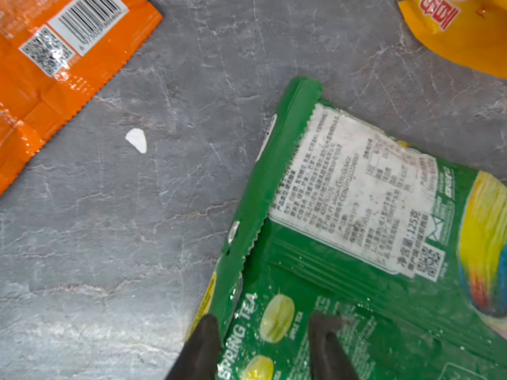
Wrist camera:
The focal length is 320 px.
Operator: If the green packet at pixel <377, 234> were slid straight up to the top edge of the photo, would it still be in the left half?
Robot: no
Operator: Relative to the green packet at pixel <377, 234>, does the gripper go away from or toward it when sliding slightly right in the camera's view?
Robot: toward
